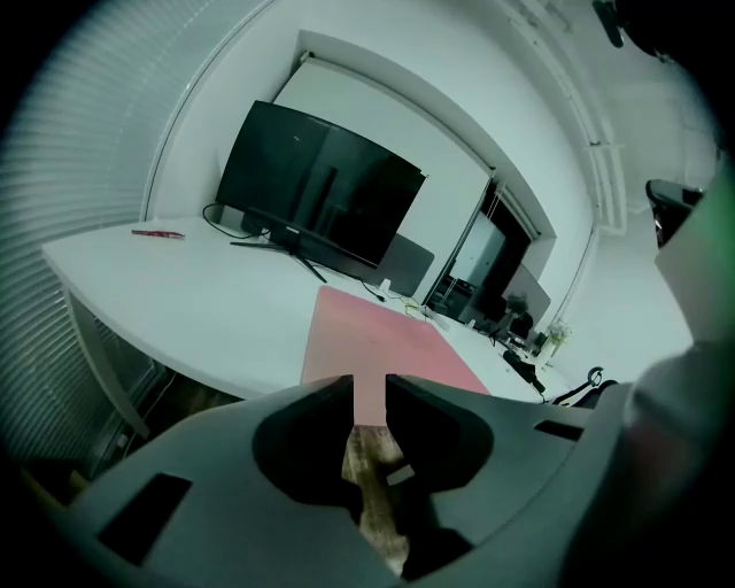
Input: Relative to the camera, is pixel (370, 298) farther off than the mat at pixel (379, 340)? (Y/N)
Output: Y
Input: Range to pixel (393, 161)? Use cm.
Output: 46.7 centimetres
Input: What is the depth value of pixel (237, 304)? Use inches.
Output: 10.6 inches
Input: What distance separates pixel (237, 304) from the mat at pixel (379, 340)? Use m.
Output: 0.295 metres
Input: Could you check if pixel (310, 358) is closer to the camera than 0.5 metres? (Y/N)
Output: Y
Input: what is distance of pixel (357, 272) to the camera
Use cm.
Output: 74.8 centimetres
